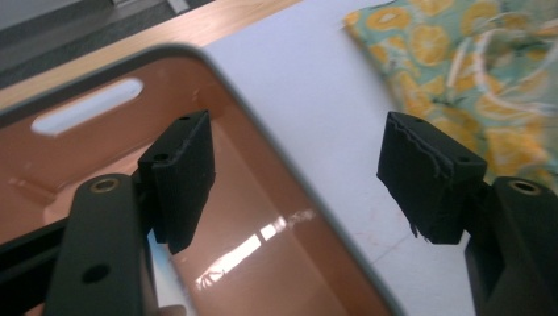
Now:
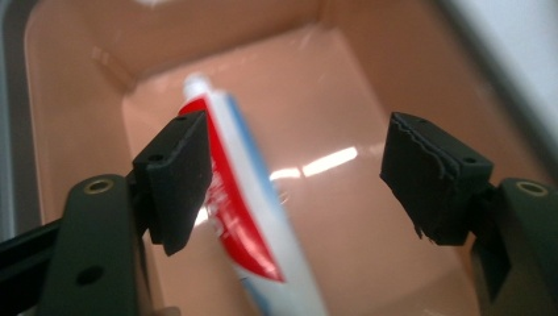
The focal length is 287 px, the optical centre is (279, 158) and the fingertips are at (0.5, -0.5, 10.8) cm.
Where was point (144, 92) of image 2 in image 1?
[63, 199]
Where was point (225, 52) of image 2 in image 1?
[131, 153]
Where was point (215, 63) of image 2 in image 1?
[123, 164]
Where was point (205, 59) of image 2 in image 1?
[114, 163]
